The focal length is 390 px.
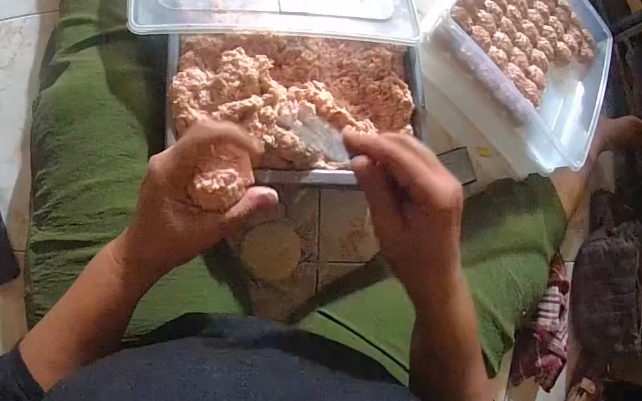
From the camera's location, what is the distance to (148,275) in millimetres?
251

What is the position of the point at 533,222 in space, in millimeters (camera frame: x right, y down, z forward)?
(320, 25, 518)

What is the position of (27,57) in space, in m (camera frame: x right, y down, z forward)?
(-0.441, -0.243, 0.458)

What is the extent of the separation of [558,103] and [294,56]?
43.7cm

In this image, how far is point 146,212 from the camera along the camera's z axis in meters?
0.238

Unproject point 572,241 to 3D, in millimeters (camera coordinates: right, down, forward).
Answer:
(524, 67, 675)

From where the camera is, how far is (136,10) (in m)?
0.364

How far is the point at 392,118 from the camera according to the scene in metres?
0.477

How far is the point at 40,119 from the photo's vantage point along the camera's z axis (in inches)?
13.63

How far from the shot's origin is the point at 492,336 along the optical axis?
449 millimetres

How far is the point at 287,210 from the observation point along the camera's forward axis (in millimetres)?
528

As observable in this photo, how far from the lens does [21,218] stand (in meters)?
0.439

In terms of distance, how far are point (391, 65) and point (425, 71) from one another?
0.093 metres

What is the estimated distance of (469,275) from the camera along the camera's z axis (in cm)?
46.9

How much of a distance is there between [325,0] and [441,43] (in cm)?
16.1
